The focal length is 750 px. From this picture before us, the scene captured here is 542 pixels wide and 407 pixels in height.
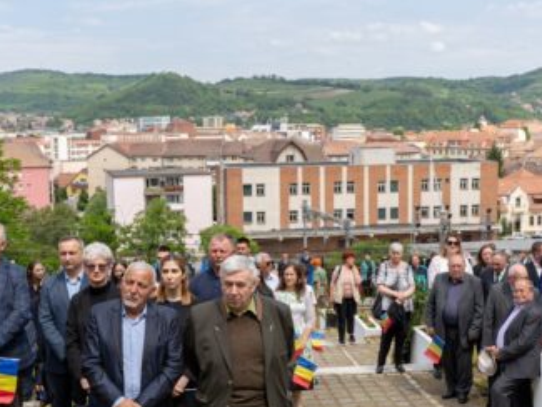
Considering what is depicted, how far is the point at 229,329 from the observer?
461cm

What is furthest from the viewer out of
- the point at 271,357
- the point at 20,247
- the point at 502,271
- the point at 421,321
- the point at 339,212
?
the point at 339,212

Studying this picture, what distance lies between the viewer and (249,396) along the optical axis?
4.59m

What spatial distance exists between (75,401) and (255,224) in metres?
61.0

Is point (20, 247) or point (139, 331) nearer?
point (139, 331)

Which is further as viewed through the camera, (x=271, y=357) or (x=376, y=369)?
(x=376, y=369)

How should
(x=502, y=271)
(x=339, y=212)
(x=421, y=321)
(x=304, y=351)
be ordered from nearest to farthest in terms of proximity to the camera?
(x=304, y=351) < (x=502, y=271) < (x=421, y=321) < (x=339, y=212)

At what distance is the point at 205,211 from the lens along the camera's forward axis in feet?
249

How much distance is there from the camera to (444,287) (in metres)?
8.92

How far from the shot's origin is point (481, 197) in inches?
2812

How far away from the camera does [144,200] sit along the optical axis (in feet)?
248

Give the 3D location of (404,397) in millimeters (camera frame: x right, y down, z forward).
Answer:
(1640, 2390, 9179)

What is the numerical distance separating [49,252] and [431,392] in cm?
4281

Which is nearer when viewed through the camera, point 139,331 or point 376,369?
point 139,331

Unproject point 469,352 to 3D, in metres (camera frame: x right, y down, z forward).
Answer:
(2.33, 1.75, 8.77)

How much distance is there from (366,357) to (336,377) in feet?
6.91

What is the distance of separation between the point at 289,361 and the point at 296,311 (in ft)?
9.15

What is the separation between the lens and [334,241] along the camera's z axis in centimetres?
6716

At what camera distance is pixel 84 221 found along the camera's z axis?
61223mm

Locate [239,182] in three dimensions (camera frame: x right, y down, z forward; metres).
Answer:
(-2.79, -1.82, 66.47)

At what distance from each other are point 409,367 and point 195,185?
65006 millimetres

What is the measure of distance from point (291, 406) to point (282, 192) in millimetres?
62311

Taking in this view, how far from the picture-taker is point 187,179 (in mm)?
74629
